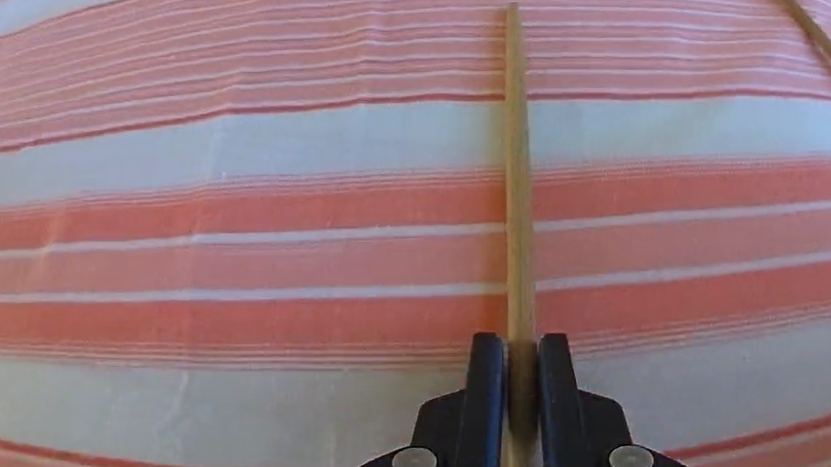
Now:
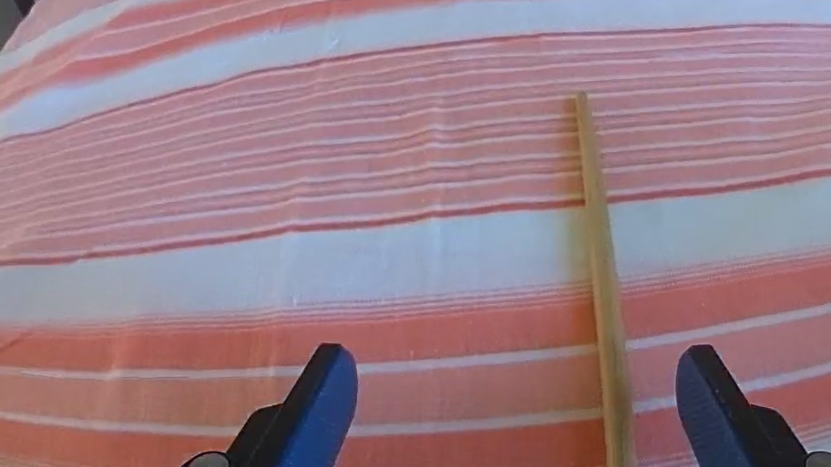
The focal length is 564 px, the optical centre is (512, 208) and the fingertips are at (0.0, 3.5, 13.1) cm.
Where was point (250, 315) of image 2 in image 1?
[179, 190]
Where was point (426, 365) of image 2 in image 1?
[341, 234]
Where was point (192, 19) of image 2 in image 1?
out of view
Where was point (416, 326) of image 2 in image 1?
[335, 199]
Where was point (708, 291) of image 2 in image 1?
[619, 185]
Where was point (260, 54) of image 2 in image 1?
out of view
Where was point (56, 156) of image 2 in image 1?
[12, 57]
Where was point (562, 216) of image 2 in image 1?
[483, 108]
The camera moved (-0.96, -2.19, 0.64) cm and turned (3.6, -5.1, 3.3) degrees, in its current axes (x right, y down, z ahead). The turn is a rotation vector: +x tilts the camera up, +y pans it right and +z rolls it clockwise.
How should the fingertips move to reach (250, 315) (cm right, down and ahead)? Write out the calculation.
In image 1: (179, 190)
Lens distortion: too large to triangulate
Estimated depth ≈ 14.9 cm
Right of the camera ≈ -7.6 cm
Down from the camera ≈ 3.1 cm
Offset = (right, down, depth) − fingertips = (-7.6, 3.1, 14.9) − (0.0, 3.5, 13.1) = (-7.6, -0.4, 1.8) cm
If I closed now, would that point be between the fingertips? no
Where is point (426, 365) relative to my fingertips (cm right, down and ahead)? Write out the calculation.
In image 1: (341, 234)
Lens distortion: small
With the camera's turn undone = (341, 234) rotated by (-3.6, 5.1, -3.3) degrees = (396, 277)
Disparity in y = 277 − 365 = -88 px
Pixels from centre = 277 − 208 = 69 px
Depth = (focal length × move down − pixels from centre × move ahead) / disparity = (564 × (-2.19) − 69 × 0.64) / (-88) = (-1235.16 − 44.16) / (-88) = -1279.32 / (-88) = 14.5 cm
Right of the camera ≈ -2.3 cm
Down from the camera ≈ 4.2 cm
Offset = (right, down, depth) − fingertips = (-2.3, 4.2, 14.5) − (0.0, 3.5, 13.1) = (-2.3, 0.7, 1.4) cm
If I closed now, would that point be between the fingertips? maybe
